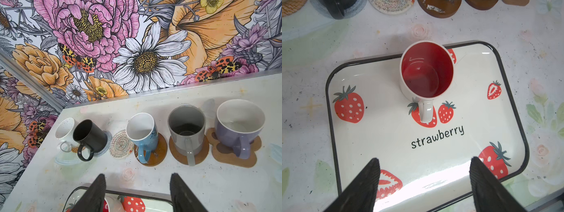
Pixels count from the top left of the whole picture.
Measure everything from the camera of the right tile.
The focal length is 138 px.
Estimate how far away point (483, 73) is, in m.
0.312
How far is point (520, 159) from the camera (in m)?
0.283
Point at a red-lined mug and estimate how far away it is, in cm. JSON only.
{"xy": [426, 71], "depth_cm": 27.7}
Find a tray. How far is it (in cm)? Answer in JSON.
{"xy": [383, 139], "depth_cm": 24.8}
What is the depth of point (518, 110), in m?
0.316
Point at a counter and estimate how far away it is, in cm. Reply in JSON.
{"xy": [288, 96], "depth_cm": 23.6}
